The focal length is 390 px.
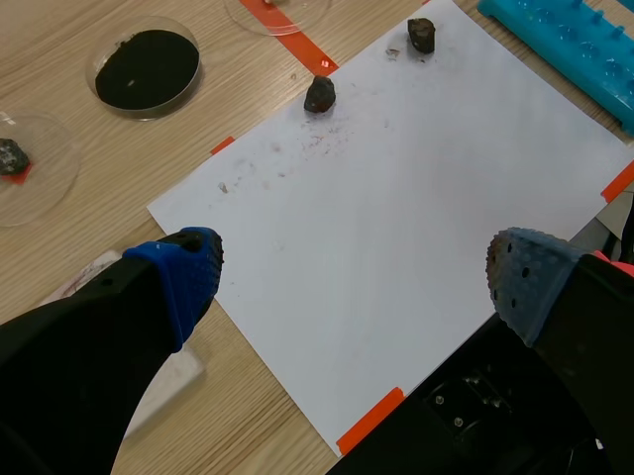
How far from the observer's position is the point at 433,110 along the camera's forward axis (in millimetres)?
295

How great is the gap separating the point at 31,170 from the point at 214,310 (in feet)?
0.576

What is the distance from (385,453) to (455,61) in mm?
289

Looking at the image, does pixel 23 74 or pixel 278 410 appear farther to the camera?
pixel 23 74

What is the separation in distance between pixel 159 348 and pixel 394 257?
0.624 feet

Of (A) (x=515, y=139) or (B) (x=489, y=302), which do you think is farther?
(A) (x=515, y=139)

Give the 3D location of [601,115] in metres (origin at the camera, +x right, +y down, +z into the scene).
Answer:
(0.214, -0.098, 0.293)

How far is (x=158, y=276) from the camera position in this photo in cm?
9.2

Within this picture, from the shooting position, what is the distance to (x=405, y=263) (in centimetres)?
26.2

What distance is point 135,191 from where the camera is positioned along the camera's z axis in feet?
0.912

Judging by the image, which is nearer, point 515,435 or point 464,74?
point 515,435

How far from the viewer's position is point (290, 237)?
0.267 m

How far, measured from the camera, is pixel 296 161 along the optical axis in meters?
0.283

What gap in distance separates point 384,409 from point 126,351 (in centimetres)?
19.0

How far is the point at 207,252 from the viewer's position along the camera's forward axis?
110mm

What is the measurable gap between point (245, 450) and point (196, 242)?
17.4 cm

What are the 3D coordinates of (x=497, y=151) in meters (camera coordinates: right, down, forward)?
(0.130, -0.068, 0.285)

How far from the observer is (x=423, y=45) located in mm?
301

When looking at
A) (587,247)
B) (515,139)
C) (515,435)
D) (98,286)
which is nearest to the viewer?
(98,286)

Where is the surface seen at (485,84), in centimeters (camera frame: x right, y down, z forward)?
(12.9, -12.5, 30.1)

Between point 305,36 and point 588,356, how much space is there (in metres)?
0.312

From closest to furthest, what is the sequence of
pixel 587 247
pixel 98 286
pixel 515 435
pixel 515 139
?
pixel 98 286
pixel 515 435
pixel 587 247
pixel 515 139

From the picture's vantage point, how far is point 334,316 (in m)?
0.252
